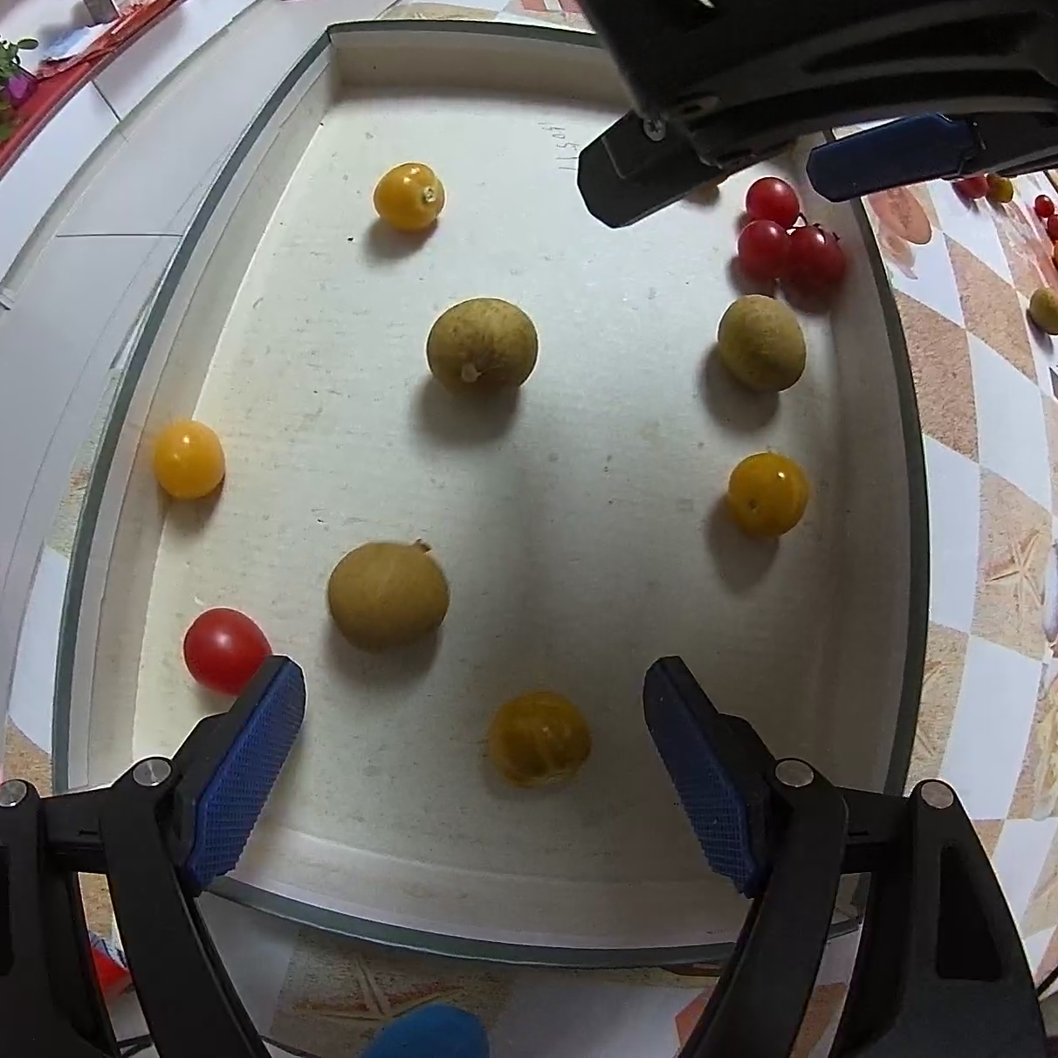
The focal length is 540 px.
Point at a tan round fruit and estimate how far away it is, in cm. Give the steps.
Location: (388, 594)
Endpoints: (329, 608), (444, 578)
Apparent size = √((444 - 329)² + (608 - 578)²) = 119 px
Actual size ≈ 2.7 cm
Depth = focal length × actual size / apparent size = 540 × 2.7 / 119 = 12.3 cm
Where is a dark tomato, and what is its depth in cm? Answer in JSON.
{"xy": [771, 196], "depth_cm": 14.2}
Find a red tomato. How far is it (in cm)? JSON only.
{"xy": [223, 646], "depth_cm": 11.4}
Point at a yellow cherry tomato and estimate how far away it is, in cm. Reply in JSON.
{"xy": [407, 196], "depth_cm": 14.0}
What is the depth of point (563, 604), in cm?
13.2
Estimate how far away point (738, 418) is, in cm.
14.2
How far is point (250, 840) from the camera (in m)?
0.117
